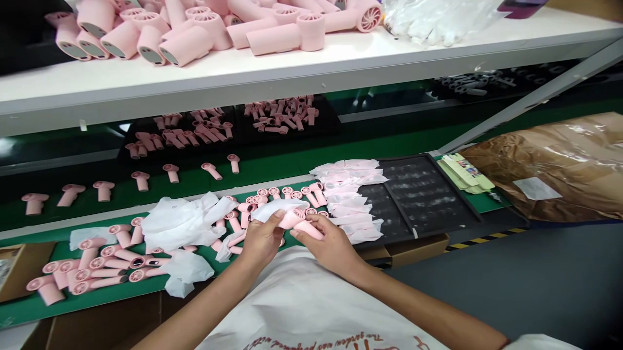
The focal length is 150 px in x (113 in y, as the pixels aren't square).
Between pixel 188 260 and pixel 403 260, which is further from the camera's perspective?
pixel 403 260

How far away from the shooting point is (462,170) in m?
0.654

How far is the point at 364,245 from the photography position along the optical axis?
1.752 ft

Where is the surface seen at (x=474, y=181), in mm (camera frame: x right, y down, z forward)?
(687, 37, 625)

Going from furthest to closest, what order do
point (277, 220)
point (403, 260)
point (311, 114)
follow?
point (403, 260) > point (311, 114) > point (277, 220)

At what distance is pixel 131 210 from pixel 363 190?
98.7cm

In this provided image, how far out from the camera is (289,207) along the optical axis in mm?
287

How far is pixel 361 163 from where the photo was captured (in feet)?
2.166

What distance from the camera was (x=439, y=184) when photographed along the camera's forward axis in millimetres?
667

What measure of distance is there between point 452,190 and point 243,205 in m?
0.870

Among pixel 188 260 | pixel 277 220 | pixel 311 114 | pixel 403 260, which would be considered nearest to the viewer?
pixel 277 220

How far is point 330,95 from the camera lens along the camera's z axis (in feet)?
3.142

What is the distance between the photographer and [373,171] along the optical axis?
2.106 ft

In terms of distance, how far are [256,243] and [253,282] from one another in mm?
91

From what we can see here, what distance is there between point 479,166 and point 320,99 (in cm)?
92.5

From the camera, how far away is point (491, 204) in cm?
64.3

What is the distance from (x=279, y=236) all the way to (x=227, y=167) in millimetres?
520

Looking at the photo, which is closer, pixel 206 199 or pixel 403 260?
pixel 206 199

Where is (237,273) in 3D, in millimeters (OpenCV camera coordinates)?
(-109, 205, 239)

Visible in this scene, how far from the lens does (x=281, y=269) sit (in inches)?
11.39

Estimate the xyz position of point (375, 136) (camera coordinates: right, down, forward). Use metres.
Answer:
(0.369, -0.278, 0.826)

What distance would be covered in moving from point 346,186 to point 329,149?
28.0cm

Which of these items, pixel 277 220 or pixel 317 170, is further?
pixel 317 170
